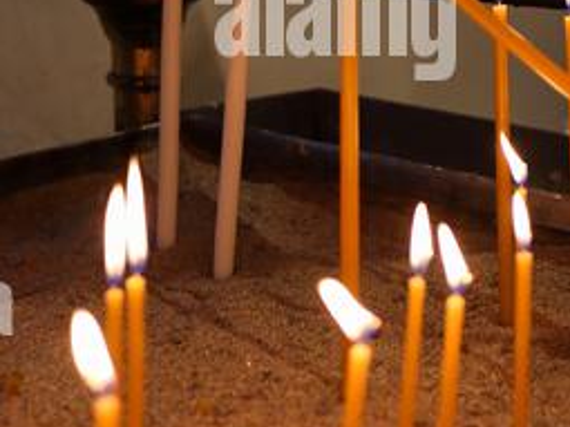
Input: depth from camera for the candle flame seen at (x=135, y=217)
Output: 598 millimeters.
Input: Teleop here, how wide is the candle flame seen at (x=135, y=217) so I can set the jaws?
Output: 7 millimeters.
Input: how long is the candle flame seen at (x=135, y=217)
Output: 39 millimeters.
